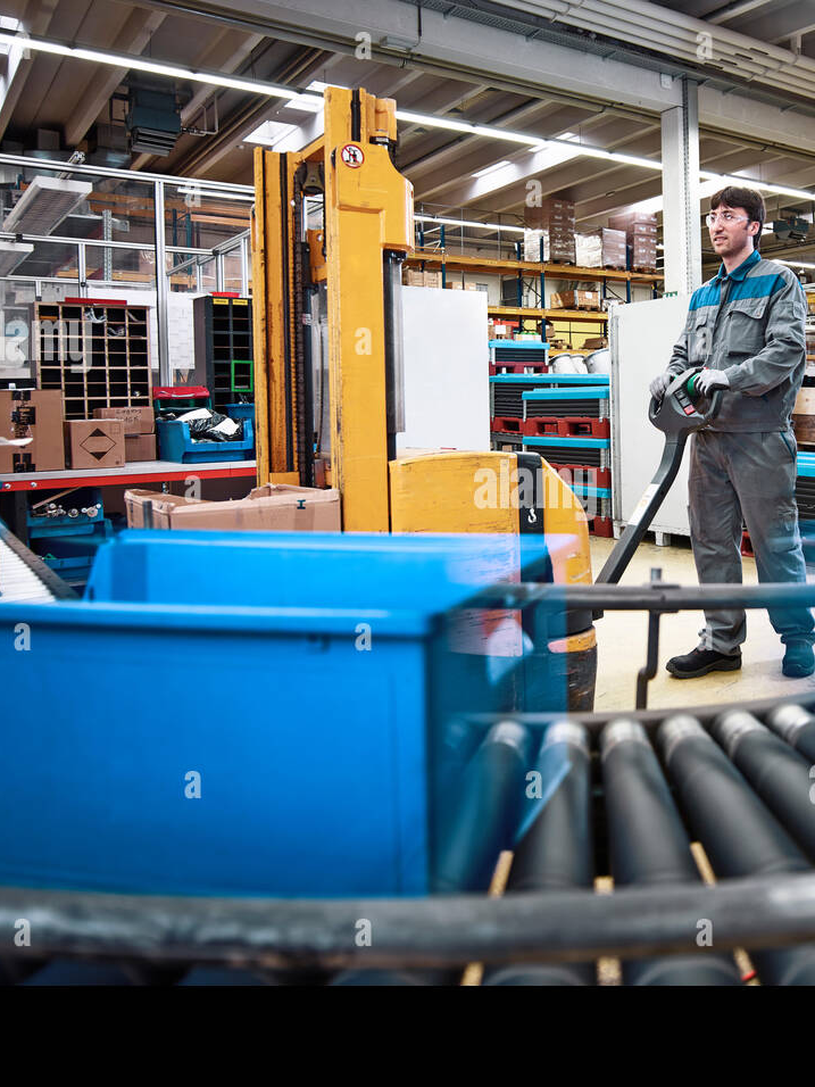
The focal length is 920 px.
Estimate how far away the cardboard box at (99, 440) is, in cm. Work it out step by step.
Opposite edges: (67, 444), (124, 444)
Physical size ≈ 31.9 cm
Size in pixels = 124 - 67 = 57 px
Depth = focal length * physical size / size in pixels = 920 * 31.9 / 57 = 514.9 cm
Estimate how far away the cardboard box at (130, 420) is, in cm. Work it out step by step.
Opposite edges: (93, 418), (154, 415)
Physical size ≈ 37.5 cm
Size in pixels = sqrt((154 - 93)^2 + (418 - 415)^2) = 61 px
Depth = focal length * physical size / size in pixels = 920 * 37.5 / 61 = 565.6 cm
